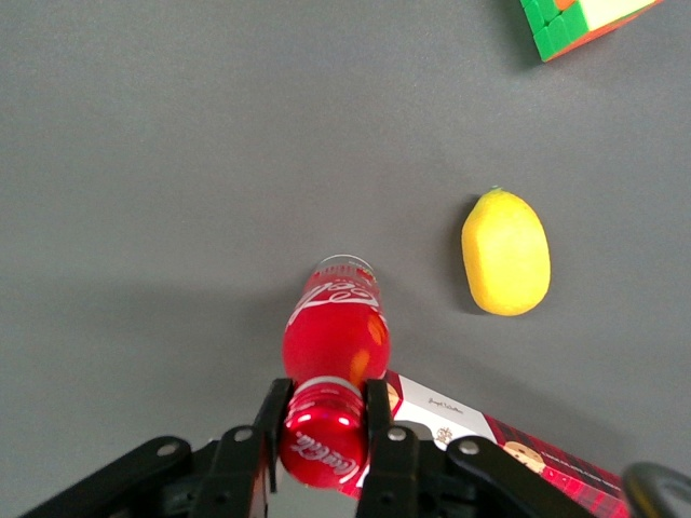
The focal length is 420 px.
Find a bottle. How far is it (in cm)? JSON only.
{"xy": [337, 348], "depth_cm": 17.2}
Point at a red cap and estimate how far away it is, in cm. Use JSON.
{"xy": [325, 434], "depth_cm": 12.9}
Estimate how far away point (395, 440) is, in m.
0.10
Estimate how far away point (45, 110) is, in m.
0.28
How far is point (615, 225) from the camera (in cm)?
29.9
